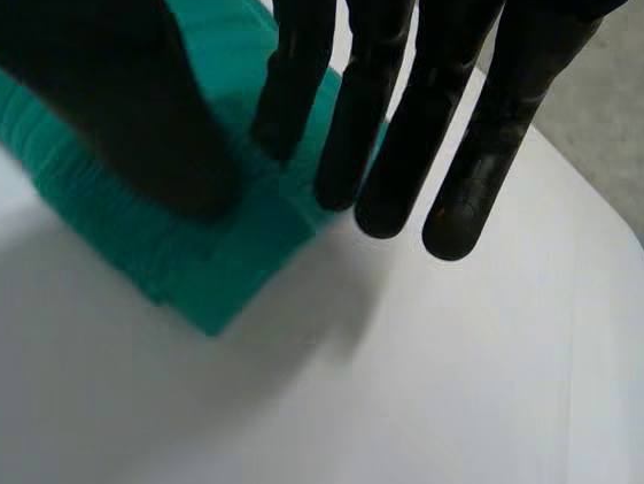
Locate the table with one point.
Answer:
[294,437]

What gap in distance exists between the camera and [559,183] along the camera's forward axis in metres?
0.511

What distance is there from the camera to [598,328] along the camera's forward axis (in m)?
0.326

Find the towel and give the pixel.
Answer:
[202,262]

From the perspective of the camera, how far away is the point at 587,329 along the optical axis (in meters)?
0.311

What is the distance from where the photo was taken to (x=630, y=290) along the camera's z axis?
0.430 m

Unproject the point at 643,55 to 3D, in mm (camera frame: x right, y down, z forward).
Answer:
(364, -210, 518)

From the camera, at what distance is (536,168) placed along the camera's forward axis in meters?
0.489

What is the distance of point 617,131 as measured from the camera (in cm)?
56.1

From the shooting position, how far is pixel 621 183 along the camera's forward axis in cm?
58.3

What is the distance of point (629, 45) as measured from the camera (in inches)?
20.47

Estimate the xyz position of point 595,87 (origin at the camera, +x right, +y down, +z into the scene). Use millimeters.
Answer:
(330, -186, 551)

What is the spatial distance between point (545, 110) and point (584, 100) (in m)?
0.044
